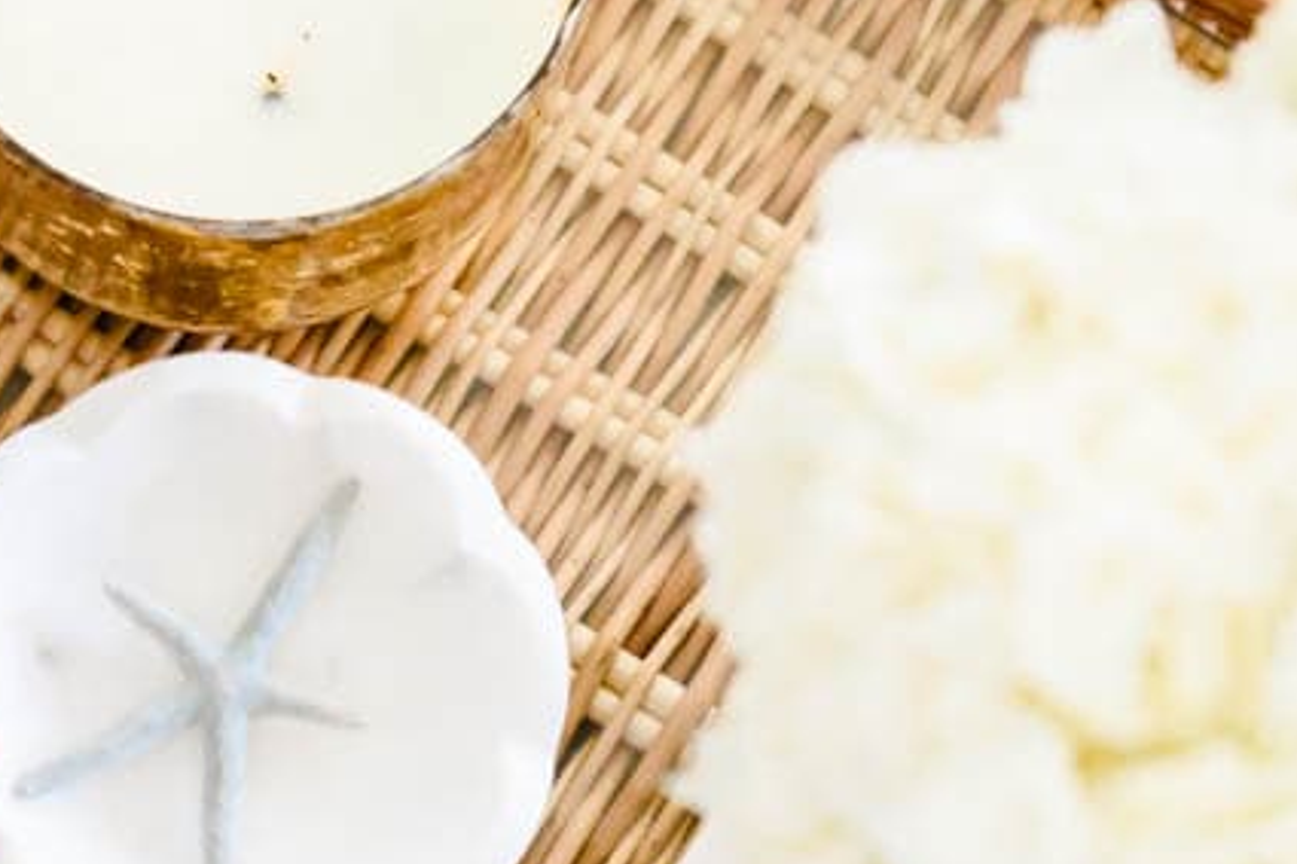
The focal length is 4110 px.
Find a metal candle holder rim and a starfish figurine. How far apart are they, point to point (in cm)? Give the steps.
Metal candle holder rim: pixel (294, 221), depth ≈ 71.0 cm
Starfish figurine: pixel (215, 691), depth ≈ 75.1 cm
Gap across the image ≈ 8.5 cm
Depth gap = 75.1 - 71.0 = 4.1 cm
Total distance = √(gap across the image² + depth gap²) = √(8.5² + 4.1²) = 9.4 cm
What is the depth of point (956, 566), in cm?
53.7
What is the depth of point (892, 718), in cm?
54.0
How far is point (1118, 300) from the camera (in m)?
0.543
